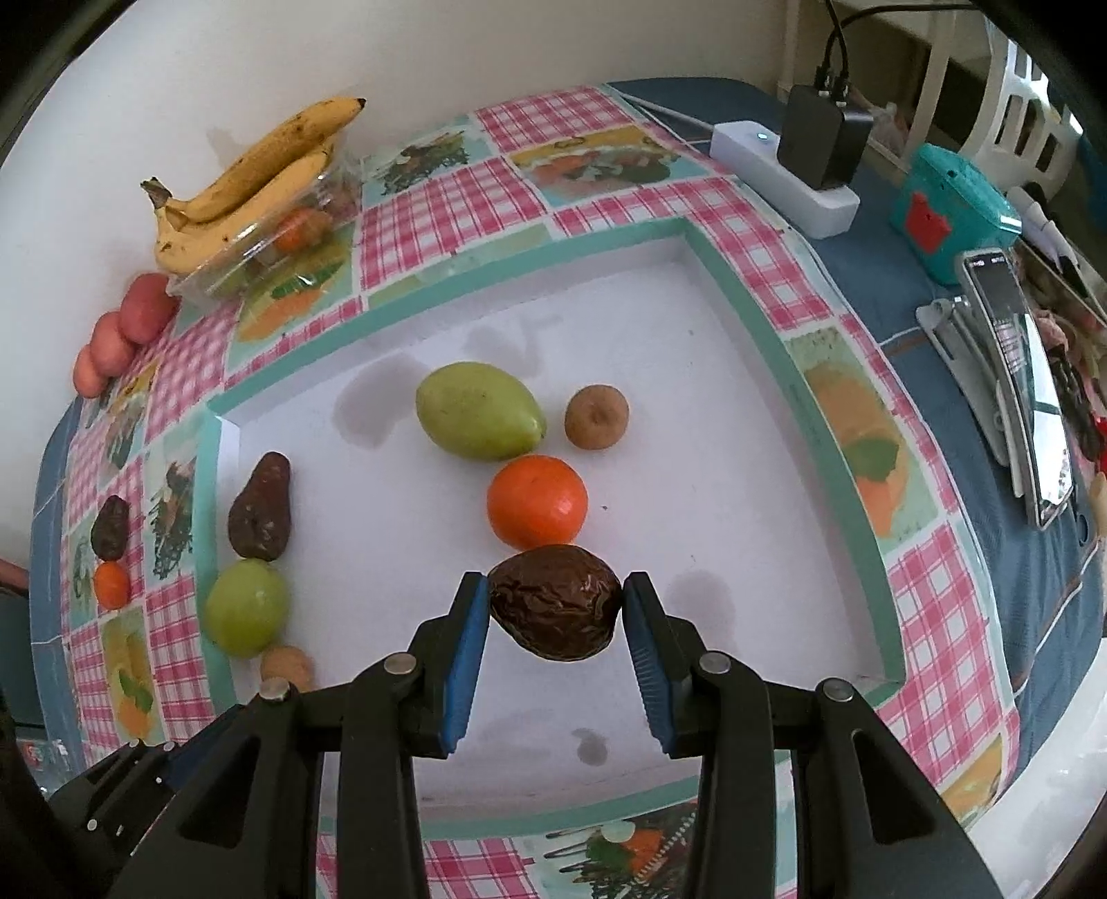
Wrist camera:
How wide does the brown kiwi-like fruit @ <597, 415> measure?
2.5 centimeters

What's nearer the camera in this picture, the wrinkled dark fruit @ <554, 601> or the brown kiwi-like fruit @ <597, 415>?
the wrinkled dark fruit

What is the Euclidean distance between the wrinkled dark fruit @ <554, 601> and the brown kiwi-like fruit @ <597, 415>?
7.7 centimeters

